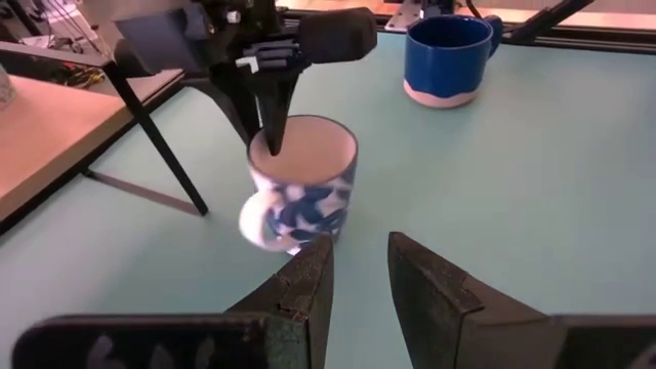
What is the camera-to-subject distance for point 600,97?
429 mm

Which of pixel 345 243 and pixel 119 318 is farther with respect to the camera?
pixel 345 243

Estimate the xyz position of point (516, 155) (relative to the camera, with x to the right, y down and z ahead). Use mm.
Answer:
(211, -37, 376)

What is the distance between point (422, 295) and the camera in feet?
0.248

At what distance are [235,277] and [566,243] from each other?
0.992ft

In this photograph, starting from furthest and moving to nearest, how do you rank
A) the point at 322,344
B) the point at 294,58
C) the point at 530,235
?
the point at 530,235 > the point at 294,58 > the point at 322,344

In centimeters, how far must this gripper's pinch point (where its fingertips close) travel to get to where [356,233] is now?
22.0

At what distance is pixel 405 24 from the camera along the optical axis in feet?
2.022

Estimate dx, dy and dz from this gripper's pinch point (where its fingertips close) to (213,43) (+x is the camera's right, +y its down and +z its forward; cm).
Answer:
(-7.4, -9.7, 6.9)

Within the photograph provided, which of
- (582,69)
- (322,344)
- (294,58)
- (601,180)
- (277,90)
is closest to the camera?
(322,344)

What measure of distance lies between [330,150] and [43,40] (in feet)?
12.526

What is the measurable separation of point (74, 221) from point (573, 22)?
778 mm

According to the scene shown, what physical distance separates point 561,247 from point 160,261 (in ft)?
1.238

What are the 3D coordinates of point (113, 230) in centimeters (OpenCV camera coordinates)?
(-24.0, 4.7, 36.4)

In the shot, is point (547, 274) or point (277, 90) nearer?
point (277, 90)

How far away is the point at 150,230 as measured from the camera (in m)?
0.358

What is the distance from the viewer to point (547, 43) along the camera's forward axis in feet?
1.705

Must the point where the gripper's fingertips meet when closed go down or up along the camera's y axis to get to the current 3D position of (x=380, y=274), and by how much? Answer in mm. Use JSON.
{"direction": "down", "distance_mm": 58}

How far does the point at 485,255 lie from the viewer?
296mm

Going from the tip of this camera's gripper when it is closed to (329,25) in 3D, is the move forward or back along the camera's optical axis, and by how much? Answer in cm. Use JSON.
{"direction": "forward", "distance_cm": 7.8}

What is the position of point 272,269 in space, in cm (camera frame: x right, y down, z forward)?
(-5.5, 7.6, 31.0)

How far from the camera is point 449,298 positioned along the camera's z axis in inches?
2.51

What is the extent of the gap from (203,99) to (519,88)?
471mm

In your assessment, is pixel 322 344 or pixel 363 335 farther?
pixel 363 335

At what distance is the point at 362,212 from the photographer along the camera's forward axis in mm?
344

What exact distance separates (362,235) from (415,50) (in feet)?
0.810

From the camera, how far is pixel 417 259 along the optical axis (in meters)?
0.083
